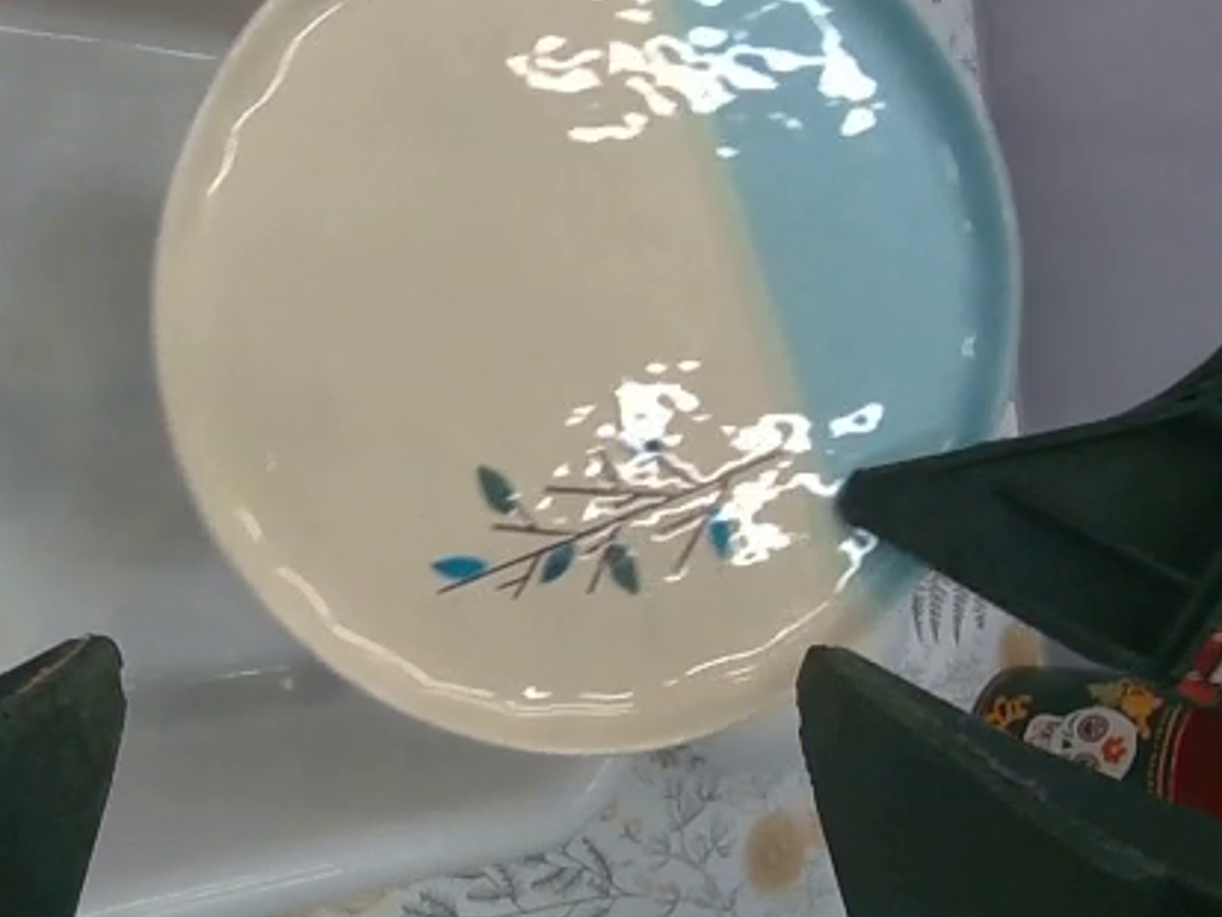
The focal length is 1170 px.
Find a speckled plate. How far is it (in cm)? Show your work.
Location: (587, 223)
Endpoints: (214, 88), (865, 463)
Size in pixels = sqrt((865 - 214)**2 + (463 - 88)**2) = 751 px
Real size ~ 17.9 cm
Distance from the camera = focal length * real size / size in pixels = 1170 * 17.9 / 751 = 27.9 cm
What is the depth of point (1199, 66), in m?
0.606
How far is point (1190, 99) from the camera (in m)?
0.612
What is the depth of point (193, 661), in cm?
40.9
